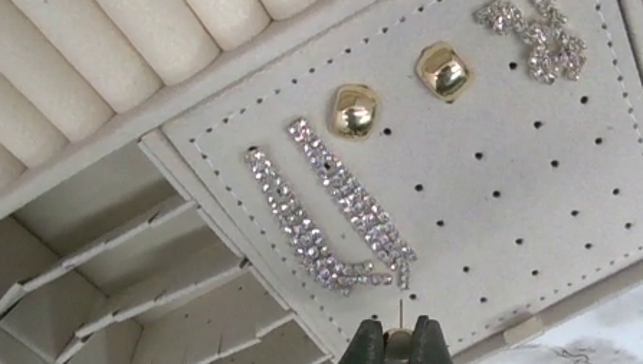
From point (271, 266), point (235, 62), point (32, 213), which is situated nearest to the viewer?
point (235, 62)

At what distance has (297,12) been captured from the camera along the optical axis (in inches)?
5.44

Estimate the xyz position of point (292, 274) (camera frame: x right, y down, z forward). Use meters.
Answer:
(-0.007, 0.023, 0.160)

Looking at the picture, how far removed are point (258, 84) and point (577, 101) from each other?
0.240 ft

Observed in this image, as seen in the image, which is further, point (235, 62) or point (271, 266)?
point (271, 266)

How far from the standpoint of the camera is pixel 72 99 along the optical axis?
0.15 meters

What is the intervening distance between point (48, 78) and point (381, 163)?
2.86 inches

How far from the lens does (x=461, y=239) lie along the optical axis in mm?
158

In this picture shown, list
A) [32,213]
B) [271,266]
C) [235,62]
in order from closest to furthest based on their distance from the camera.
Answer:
[235,62]
[271,266]
[32,213]

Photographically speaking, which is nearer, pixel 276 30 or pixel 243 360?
pixel 276 30

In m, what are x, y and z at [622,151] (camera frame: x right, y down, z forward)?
(0.075, -0.008, 0.148)

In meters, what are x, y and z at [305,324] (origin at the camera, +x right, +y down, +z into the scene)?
(-0.004, 0.038, 0.168)

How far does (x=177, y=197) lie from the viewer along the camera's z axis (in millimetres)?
159

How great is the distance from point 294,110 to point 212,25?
24 mm

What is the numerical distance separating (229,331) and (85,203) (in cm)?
5.4

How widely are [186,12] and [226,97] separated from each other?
0.02 metres

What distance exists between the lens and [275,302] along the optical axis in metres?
0.17

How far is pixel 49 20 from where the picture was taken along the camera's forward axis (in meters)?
0.14

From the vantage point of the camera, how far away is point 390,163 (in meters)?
0.15

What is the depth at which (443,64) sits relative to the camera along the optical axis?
137mm

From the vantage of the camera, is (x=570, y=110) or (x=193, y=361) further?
(x=193, y=361)

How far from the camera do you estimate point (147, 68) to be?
146 mm

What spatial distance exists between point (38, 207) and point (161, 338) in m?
0.05
